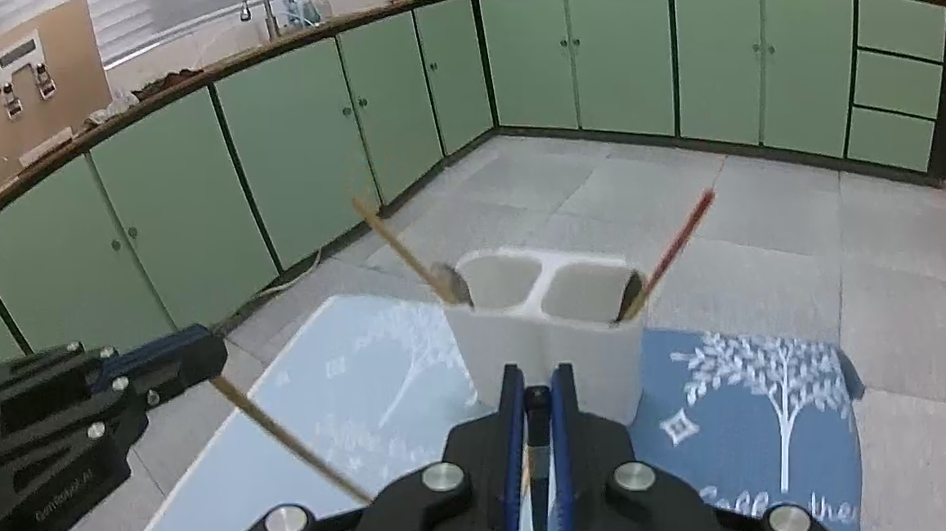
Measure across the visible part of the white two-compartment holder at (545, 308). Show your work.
Physical size ≈ 14.1 cm
Edge pixels: (447, 318), (641, 344)
Size in the image = √((641 - 447)² + (344 - 318)²) = 196 px
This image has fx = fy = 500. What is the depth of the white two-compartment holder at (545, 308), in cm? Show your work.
Depth = focal length · physical size / size in the image = 500 · 14.1 / 196 = 36.0 cm
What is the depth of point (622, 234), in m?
1.595
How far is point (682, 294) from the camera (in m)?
1.307
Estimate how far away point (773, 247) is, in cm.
141.7
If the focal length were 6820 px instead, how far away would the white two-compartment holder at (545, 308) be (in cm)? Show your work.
Depth = focal length · physical size / size in the image = 6820 · 14.1 / 196 = 490.6 cm
